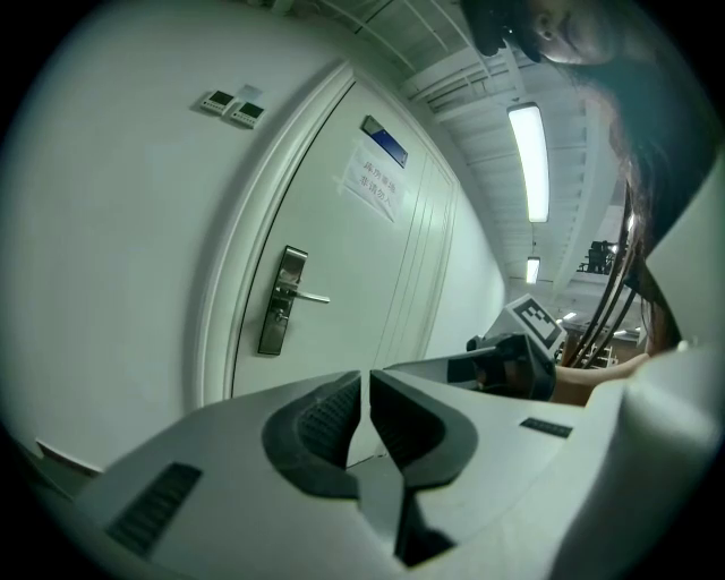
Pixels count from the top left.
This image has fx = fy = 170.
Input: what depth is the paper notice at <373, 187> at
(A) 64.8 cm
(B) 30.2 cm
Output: A
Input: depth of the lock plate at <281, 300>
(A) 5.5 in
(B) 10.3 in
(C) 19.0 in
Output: C
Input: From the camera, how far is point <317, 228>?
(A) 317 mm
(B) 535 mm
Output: B
